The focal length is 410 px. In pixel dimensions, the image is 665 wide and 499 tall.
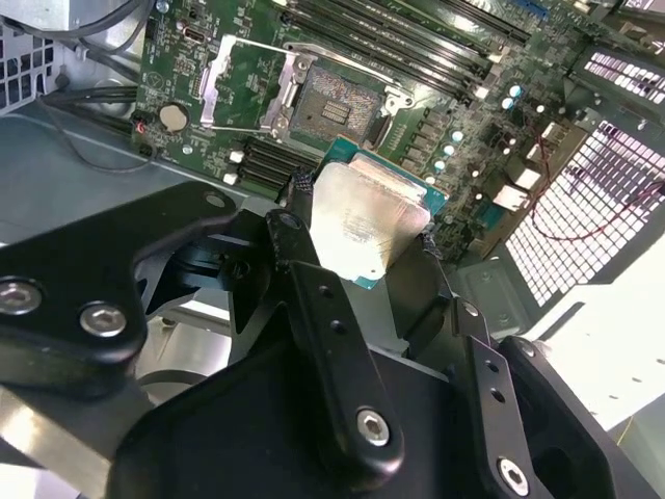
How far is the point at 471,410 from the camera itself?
77 millimetres

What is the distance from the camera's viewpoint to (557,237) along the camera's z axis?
0.278 meters

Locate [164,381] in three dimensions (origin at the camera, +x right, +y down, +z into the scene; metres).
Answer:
(-0.152, 0.123, 0.377)

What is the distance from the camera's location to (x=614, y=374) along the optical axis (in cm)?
50.8

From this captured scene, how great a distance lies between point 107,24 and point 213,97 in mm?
68

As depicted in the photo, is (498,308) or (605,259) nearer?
(605,259)

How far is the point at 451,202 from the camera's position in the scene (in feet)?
1.161

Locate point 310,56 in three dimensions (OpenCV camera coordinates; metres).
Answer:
(-0.014, -0.133, 0.286)

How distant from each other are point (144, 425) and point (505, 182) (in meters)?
0.314

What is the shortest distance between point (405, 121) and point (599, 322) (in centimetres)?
33.6

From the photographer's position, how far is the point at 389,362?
8.5 cm

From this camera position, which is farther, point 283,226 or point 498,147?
point 498,147

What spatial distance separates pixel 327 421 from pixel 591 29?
0.934 feet

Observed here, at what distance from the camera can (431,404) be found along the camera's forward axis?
81 mm

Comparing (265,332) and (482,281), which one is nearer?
(265,332)

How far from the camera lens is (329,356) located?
0.070 meters

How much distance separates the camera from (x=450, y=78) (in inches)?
11.55

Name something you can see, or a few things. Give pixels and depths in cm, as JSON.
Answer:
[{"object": "cpu cover", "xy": [210, 94], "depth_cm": 26.1}]
